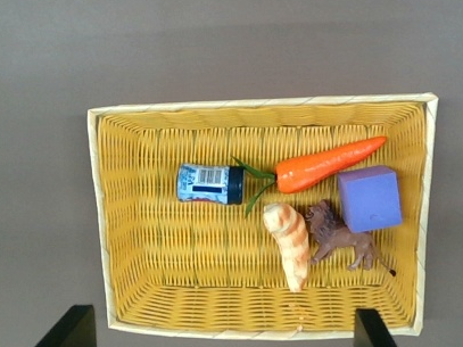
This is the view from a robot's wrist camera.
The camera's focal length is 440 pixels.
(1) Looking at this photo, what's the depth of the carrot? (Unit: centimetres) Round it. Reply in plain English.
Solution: It's about 53cm away.
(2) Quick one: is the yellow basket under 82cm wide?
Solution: yes
